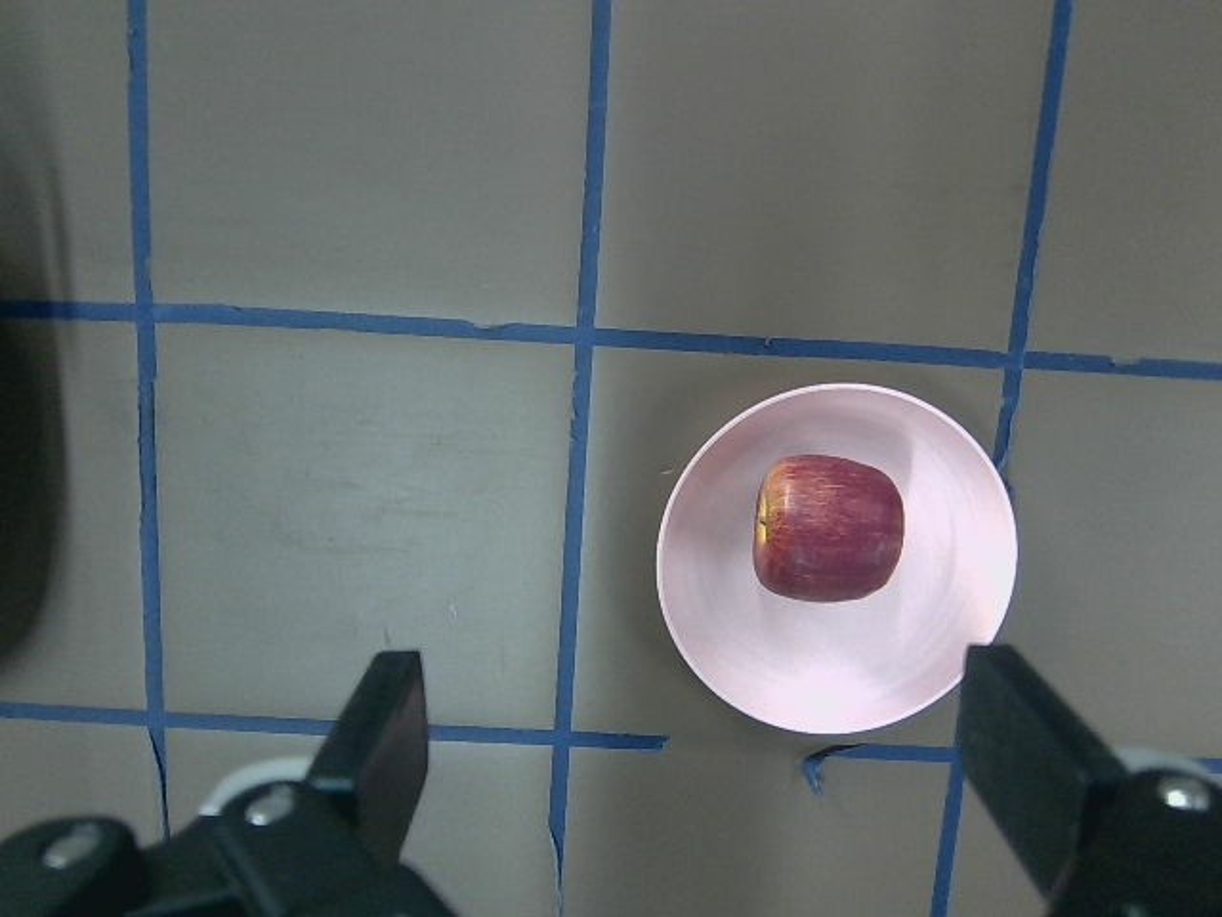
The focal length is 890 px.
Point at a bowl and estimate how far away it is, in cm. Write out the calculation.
Location: (804, 667)
Opposite edges: (657, 558), (1016, 558)
Apparent span = 1016 - 657 = 359 px
Actual span ~ 19.5 cm
Distance from the camera = focal length * actual span / apparent span = 890 * 19.5 / 359 = 48.3 cm
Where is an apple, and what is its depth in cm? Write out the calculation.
Location: (829, 514)
Opposite edges: (757, 523), (901, 535)
Apparent span = sqrt((901 - 757)**2 + (535 - 523)**2) = 144 px
Actual span ~ 6.9 cm
Distance from the camera = focal length * actual span / apparent span = 890 * 6.9 / 144 = 42.6 cm
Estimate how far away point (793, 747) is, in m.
0.529
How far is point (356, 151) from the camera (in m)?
0.467
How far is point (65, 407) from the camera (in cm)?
48.7
